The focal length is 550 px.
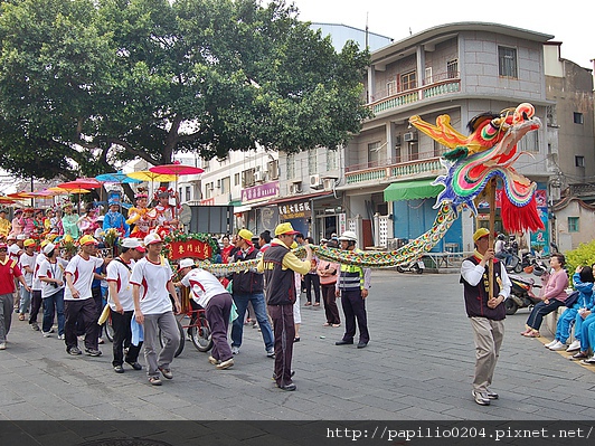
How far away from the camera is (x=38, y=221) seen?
17.8 metres

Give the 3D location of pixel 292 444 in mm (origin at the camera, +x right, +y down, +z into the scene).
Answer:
(-42, 1875, 4651)

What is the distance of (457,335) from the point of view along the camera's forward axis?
956 centimetres

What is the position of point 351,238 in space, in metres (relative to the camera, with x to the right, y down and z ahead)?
(0.89, 0.26, 8.97)

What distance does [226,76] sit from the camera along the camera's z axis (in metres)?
16.5

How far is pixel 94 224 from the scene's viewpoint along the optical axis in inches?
475

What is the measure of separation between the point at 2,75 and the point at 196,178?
34306 mm

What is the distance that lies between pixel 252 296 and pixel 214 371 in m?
1.59

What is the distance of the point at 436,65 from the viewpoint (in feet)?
86.8

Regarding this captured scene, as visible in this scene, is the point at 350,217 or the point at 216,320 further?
the point at 350,217

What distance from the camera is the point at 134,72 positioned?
15.5 m

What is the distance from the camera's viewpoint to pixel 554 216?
2460 cm

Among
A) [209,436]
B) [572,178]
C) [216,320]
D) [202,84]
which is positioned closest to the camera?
[209,436]

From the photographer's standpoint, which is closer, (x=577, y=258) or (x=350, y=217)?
(x=577, y=258)

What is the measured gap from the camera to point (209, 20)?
1696cm

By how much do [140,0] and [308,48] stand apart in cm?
545

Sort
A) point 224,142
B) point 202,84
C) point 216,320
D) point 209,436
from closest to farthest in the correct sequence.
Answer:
point 209,436
point 216,320
point 202,84
point 224,142

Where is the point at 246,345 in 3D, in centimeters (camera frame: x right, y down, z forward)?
(-86, 209, 934)

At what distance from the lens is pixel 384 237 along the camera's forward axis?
2757 cm

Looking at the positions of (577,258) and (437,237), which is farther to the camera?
(577,258)

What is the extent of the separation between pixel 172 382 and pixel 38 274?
15.3 feet

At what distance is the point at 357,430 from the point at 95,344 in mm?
5308

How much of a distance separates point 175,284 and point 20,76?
936 centimetres
